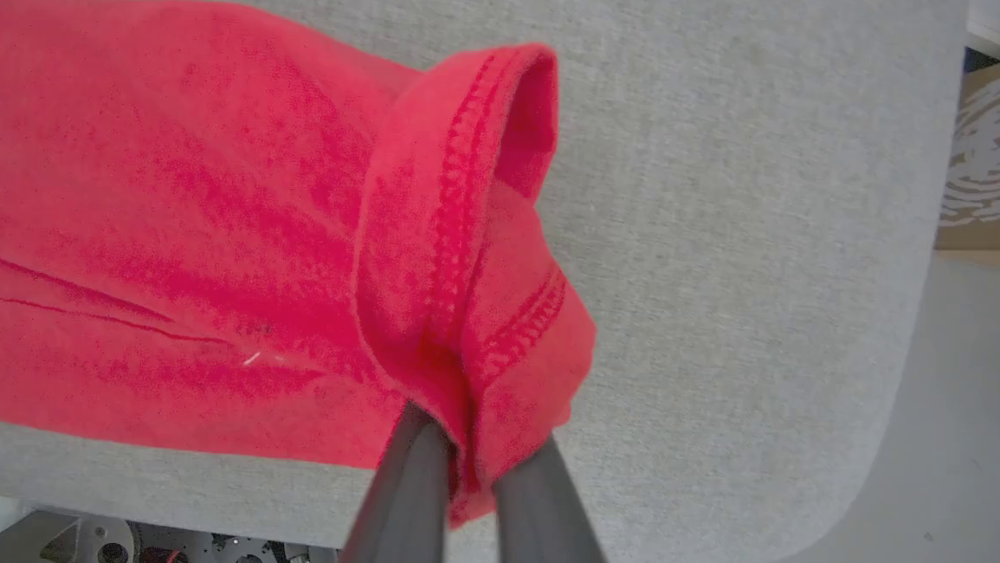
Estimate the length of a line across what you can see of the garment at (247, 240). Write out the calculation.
Actual span ≈ 15.6 cm
Endpoints: (220, 451), (276, 17)
Span in pixels = sqrt((276 - 220)^2 + (451 - 17)^2) = 438 px
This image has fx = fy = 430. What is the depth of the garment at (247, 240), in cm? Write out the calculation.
Depth = focal length * actual span / span in pixels = 430 * 15.6 / 438 = 15.3 cm
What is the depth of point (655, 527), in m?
0.196
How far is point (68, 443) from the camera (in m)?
0.159
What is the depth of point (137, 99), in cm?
13.6
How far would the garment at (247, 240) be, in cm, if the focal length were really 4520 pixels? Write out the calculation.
Depth = focal length * actual span / span in pixels = 4520 * 15.6 / 438 = 161.0 cm
